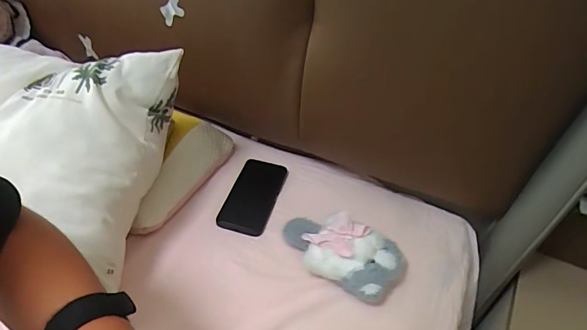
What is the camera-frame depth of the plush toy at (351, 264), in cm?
59.7
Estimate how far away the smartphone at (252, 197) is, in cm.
71.6
